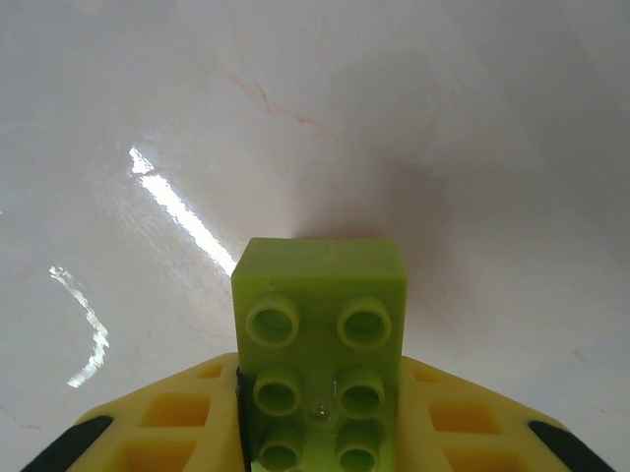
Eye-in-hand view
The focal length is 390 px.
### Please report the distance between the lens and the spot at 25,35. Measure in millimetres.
Roughly 121 millimetres.

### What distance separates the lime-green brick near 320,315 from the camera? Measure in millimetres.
It's roughly 74 millimetres from the lens.

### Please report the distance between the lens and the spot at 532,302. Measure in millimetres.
About 126 millimetres from the camera.

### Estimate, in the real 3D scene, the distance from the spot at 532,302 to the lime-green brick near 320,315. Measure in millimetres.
Straight line: 88 millimetres.

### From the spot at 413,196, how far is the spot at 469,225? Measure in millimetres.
Best guess: 20 millimetres.

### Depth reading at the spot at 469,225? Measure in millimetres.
Depth: 120 millimetres.

